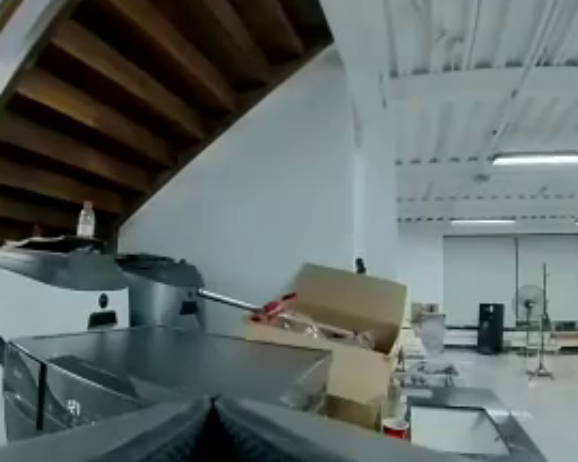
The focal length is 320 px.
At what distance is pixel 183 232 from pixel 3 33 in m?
1.545

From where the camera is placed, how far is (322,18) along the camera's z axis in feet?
5.654

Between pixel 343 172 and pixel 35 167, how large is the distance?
1.742 metres

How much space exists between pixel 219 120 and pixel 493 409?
2055 millimetres

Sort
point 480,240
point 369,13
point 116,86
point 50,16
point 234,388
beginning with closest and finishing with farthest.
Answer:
point 234,388, point 50,16, point 116,86, point 369,13, point 480,240

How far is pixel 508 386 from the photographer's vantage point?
348.0 centimetres

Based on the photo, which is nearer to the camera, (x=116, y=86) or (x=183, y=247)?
(x=116, y=86)

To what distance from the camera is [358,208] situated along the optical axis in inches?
75.32

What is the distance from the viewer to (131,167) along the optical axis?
188.8 cm

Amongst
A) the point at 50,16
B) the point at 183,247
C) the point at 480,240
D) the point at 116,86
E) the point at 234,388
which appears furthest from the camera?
the point at 480,240

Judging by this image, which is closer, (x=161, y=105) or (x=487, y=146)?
(x=161, y=105)

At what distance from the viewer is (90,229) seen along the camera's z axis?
1.103 meters

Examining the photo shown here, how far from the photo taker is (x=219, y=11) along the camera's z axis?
1330 mm

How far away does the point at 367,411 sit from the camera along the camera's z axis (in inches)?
31.81

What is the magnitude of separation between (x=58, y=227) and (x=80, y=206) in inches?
8.23

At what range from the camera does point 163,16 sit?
1.269 meters

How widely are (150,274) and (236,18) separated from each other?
136.2 centimetres

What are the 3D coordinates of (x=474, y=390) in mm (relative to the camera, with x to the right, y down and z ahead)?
(880, 715, 1364)

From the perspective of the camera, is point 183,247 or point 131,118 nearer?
point 131,118

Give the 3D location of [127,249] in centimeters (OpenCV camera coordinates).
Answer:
(-114.9, 12.9, 212.6)

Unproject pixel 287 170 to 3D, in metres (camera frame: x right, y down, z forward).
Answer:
(-0.001, -0.358, 1.909)

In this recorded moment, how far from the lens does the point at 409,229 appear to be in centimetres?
517.2

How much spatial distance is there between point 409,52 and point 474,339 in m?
4.921
